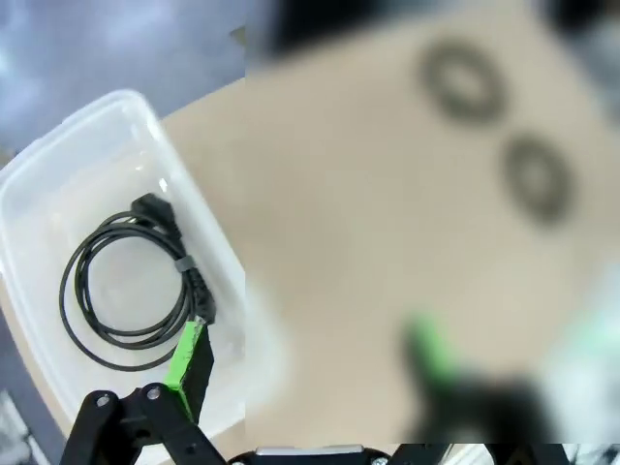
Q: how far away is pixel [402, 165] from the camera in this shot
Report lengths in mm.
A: 455 millimetres
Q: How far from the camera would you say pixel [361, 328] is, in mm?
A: 406 millimetres
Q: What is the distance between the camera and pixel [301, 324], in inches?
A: 15.6 inches
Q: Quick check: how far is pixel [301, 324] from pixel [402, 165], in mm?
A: 245 millimetres
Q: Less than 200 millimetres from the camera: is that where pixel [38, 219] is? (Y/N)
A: N
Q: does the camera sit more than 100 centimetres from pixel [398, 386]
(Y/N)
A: N
